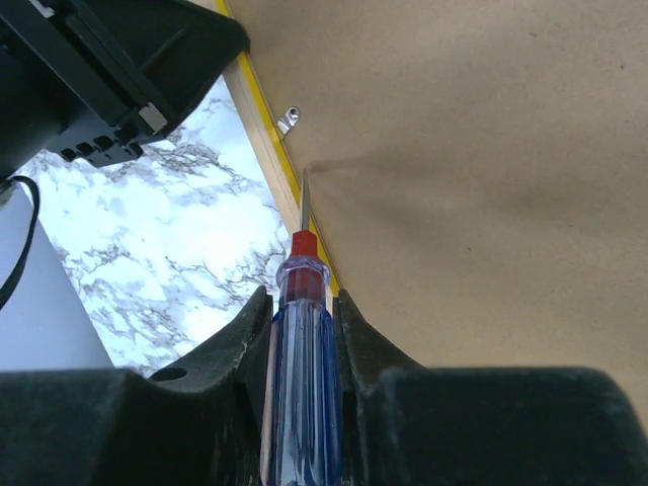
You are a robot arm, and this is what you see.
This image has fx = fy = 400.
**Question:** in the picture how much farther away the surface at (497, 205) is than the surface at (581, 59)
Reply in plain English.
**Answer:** The gap is 3.7 centimetres.

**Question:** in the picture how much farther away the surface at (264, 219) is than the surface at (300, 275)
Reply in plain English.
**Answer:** The gap is 13.6 centimetres.

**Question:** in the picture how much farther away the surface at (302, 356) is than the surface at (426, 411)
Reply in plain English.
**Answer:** The gap is 7.8 centimetres.

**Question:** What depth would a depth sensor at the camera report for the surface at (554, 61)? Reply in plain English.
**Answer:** The depth is 14.4 centimetres.

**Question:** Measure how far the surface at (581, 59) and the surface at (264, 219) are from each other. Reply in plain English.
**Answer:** Roughly 19.5 centimetres.

